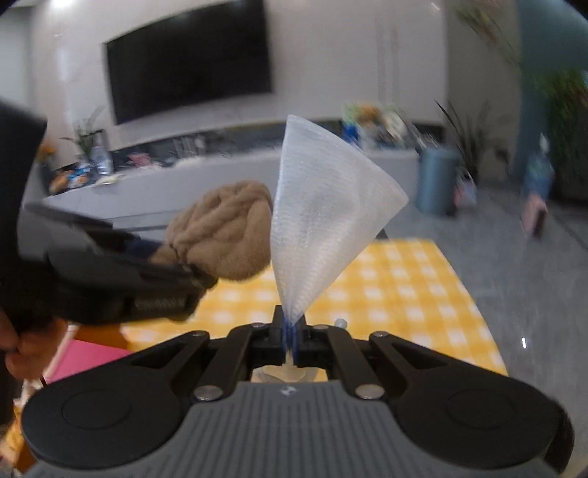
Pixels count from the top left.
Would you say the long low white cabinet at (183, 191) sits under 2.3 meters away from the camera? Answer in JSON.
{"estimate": true}
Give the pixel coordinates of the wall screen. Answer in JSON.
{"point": [187, 59]}
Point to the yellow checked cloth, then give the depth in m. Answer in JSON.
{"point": [397, 279], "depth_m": 0.48}
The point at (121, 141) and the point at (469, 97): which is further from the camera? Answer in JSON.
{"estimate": "point at (121, 141)"}
